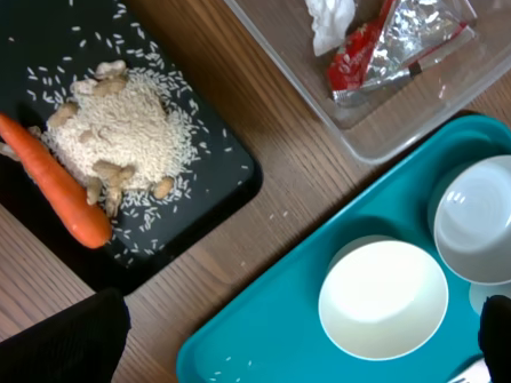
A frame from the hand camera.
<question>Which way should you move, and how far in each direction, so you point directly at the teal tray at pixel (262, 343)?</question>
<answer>left 4.5 cm, then down 25.5 cm</answer>
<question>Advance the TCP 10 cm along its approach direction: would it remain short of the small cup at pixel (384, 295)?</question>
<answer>yes</answer>
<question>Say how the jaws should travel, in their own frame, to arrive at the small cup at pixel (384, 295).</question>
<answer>right 8.1 cm, then down 20.2 cm, then forward 21.7 cm</answer>
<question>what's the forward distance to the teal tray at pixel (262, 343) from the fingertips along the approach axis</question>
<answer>approx. 20.2 cm</answer>
